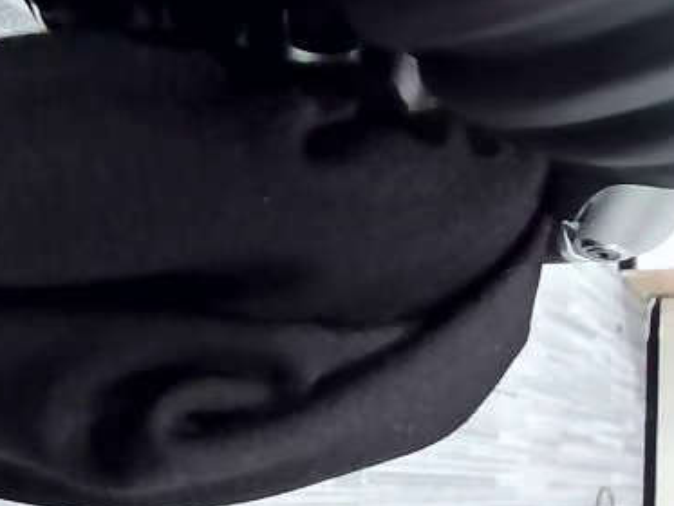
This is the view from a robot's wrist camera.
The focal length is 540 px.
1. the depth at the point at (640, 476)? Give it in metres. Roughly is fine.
Depth: 2.12 metres.
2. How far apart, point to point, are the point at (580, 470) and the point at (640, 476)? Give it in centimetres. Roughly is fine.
Straight line: 64 centimetres.
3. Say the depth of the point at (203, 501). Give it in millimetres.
95 millimetres or so.
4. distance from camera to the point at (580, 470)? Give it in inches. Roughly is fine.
Roughly 66 inches.
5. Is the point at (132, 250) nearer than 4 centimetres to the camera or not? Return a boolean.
False
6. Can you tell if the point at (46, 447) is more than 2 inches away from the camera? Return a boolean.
True
